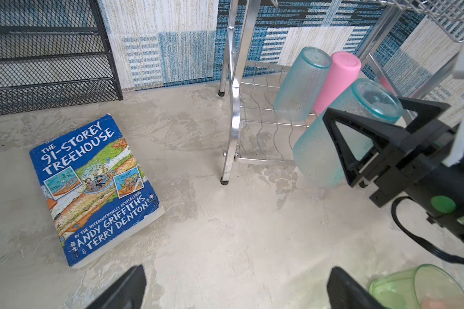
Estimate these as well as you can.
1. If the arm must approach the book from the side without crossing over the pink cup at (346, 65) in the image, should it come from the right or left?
left
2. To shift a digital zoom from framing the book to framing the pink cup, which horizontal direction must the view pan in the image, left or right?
right
